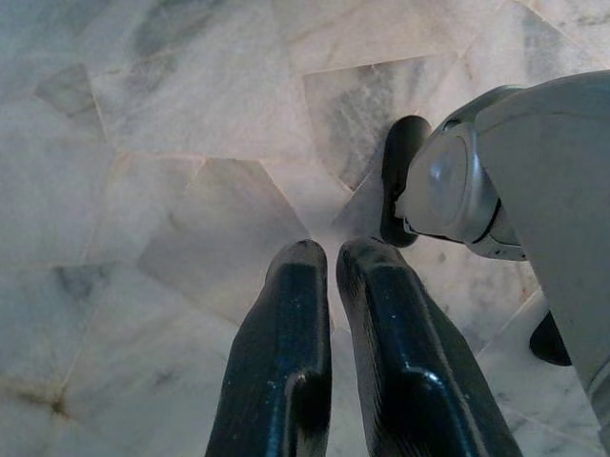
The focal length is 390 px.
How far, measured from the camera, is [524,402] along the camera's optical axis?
2.120 feet

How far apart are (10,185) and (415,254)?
695 mm

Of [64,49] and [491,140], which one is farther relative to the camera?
[64,49]

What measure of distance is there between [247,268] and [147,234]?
0.178m

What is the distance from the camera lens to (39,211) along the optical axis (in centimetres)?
66.1

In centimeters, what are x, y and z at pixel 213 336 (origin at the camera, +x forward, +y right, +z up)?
(66.5, -16.6, -18.6)

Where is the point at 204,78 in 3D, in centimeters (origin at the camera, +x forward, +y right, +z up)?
(61.3, -16.7, 23.8)

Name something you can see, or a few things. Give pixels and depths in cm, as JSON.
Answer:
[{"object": "marble floor", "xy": [171, 114], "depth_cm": 62.3}]

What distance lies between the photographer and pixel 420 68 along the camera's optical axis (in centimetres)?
59.0

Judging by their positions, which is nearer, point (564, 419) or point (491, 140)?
point (491, 140)

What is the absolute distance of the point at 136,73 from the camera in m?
0.620

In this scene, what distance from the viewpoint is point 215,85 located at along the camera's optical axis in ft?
2.010

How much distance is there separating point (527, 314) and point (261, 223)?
18.01 inches

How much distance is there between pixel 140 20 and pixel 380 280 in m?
0.698

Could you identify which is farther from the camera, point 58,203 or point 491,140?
point 58,203

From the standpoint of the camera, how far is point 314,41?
0.595m

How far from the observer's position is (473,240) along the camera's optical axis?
0.251m

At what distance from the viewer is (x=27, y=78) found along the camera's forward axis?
63.6cm
